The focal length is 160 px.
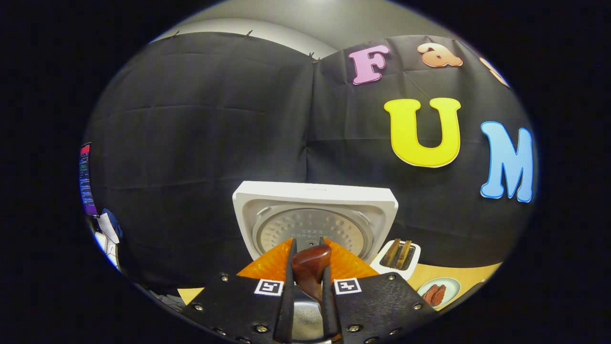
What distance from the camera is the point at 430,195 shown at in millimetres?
403

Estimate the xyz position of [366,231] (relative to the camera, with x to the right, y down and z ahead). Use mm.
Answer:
(80, 84, 177)

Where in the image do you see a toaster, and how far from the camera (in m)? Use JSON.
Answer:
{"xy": [396, 258], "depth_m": 0.274}

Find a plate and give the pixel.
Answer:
(450, 290)

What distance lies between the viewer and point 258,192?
6.17 inches

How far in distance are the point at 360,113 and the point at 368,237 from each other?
2.032ft

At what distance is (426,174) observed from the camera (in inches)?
16.47

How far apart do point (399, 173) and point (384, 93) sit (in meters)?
0.39

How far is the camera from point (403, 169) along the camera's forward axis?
48.6cm

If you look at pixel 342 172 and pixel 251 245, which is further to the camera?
pixel 342 172

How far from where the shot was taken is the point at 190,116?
0.60m

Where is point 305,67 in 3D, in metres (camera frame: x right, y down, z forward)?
(-0.004, -0.859, 0.827)

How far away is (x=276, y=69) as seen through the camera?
72.1 cm

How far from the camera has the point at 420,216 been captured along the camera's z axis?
426mm

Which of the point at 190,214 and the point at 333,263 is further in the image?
the point at 190,214

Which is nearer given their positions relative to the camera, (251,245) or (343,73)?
(251,245)

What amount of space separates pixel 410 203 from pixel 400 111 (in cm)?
40.4

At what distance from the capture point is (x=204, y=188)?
691mm

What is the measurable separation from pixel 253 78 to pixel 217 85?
22.9cm
